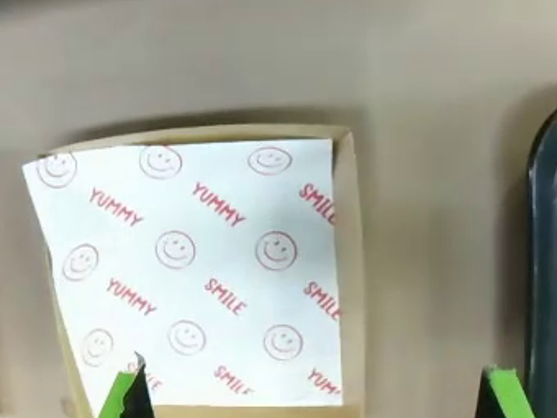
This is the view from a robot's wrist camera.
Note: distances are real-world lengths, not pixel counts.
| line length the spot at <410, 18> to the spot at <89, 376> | 212 millimeters |
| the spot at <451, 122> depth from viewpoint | 238 millimeters |
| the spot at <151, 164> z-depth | 242 millimeters |
